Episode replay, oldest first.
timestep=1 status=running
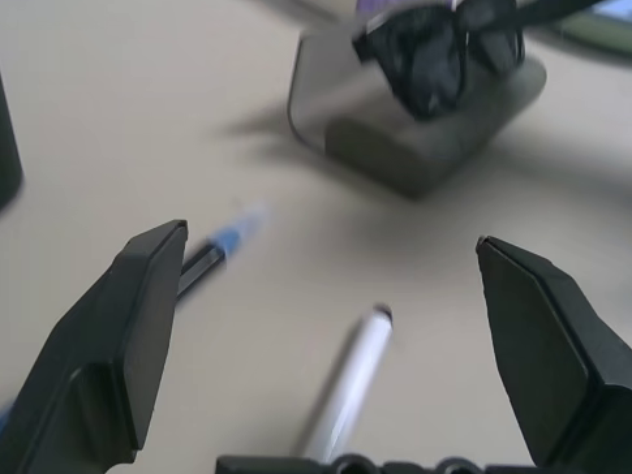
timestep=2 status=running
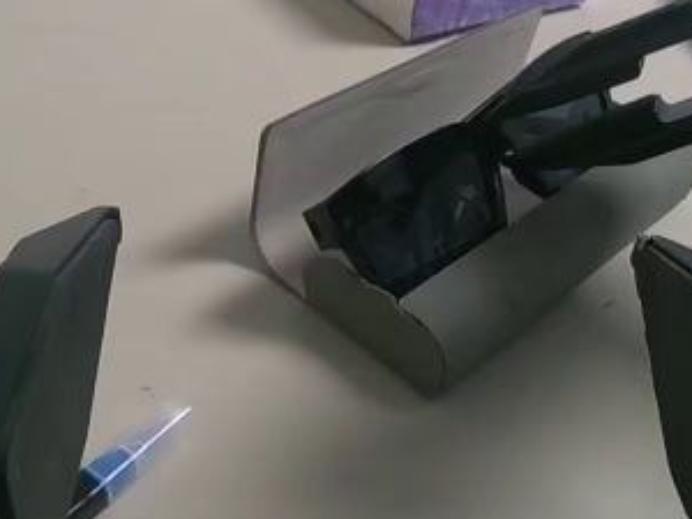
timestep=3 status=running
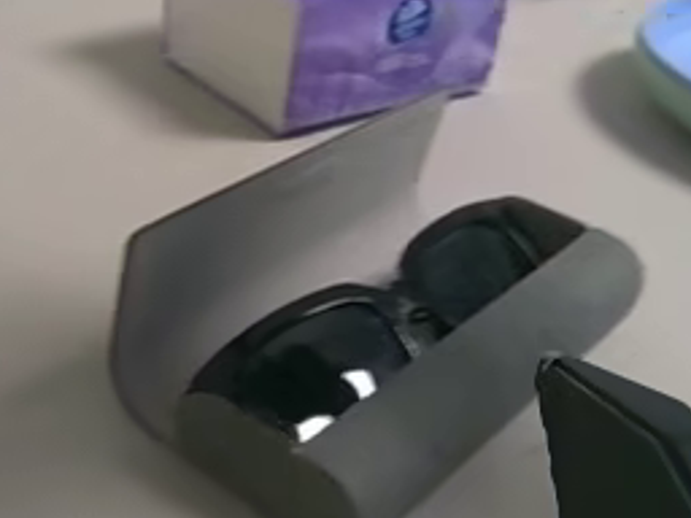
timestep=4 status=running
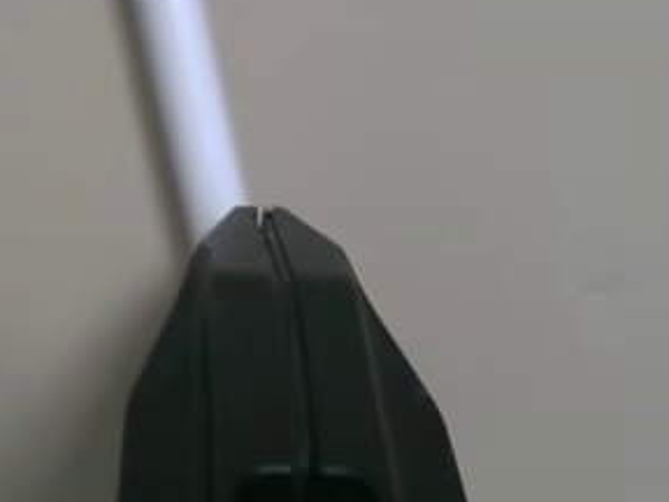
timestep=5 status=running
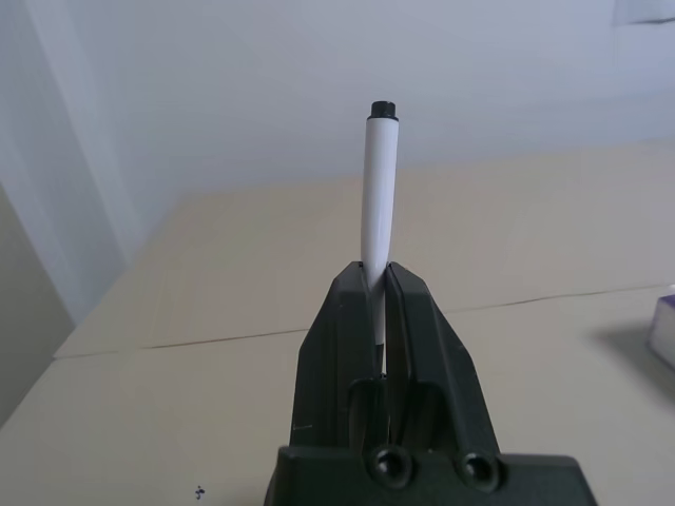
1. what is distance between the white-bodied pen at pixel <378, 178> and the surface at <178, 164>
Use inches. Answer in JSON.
{"result_in": 40.1}
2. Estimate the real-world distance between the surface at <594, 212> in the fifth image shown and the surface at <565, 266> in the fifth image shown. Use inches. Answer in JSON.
{"result_in": 7.8}
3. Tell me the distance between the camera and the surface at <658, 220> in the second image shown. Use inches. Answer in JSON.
{"result_in": 14.1}
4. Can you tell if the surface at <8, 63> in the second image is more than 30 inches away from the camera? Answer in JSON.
{"result": false}
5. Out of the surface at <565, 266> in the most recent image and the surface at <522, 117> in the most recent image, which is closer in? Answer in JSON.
{"result": "surface at <565, 266> in the most recent image"}
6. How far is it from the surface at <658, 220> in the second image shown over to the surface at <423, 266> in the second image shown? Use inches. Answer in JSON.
{"result_in": 4.8}
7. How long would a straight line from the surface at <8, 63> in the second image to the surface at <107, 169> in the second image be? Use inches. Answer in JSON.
{"result_in": 3.9}
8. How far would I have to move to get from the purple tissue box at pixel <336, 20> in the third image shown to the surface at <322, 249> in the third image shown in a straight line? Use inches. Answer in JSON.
{"result_in": 4.5}
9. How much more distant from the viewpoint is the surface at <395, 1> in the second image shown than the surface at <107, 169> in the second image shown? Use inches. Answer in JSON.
{"result_in": 3.6}
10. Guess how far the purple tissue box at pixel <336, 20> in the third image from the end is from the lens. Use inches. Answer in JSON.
{"result_in": 16.9}
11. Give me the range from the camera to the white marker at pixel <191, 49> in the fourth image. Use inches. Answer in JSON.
{"result_in": 5.5}
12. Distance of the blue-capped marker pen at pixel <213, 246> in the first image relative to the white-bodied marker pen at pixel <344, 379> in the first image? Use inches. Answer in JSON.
{"result_in": 2.9}
